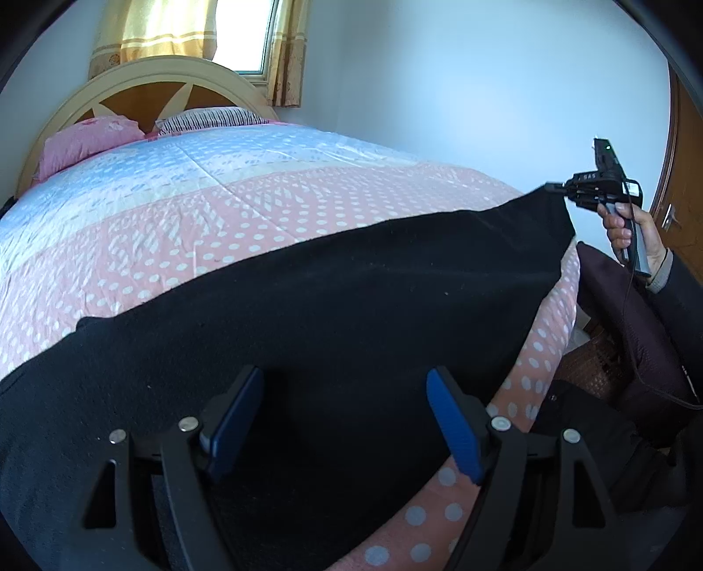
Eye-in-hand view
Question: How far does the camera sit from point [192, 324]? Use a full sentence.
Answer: The estimated depth of point [192, 324] from the camera is 131 millimeters.

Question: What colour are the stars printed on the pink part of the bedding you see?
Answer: The pink part of the bedding has white polka dots, not stars.

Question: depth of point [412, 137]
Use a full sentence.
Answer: The range from the camera to point [412, 137] is 1601 millimeters.

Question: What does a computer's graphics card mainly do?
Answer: Renders images for display

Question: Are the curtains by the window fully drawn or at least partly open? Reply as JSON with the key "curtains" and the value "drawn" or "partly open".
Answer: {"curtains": "partly open"}

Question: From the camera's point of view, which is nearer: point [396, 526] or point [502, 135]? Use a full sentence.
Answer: Between point [396, 526] and point [502, 135], the one closer to the camera is point [396, 526].

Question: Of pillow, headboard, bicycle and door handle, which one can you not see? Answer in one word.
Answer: Bicycle

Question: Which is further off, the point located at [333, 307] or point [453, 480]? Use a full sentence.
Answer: Of the point located at [333, 307] and point [453, 480], the one with the larger depth is the point located at [333, 307].

